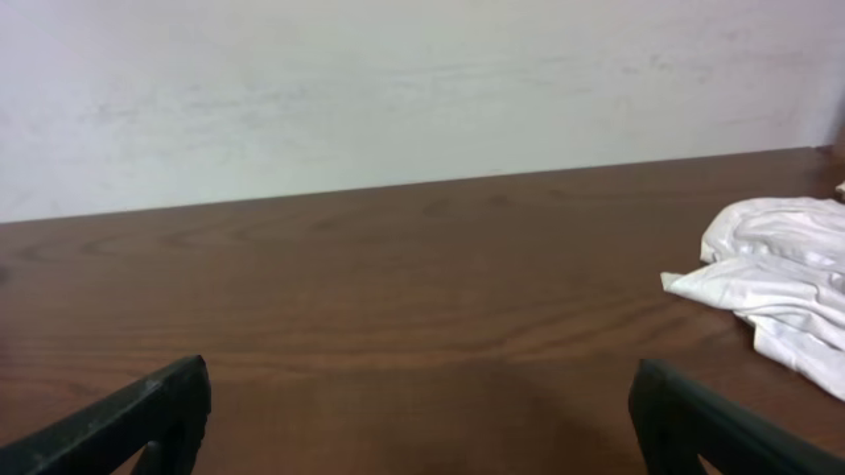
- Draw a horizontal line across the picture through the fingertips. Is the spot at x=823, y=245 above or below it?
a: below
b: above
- b
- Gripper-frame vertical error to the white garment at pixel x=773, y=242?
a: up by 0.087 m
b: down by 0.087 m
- b
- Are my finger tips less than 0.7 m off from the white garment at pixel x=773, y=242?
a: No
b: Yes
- b
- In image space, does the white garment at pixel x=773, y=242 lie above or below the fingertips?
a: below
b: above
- b
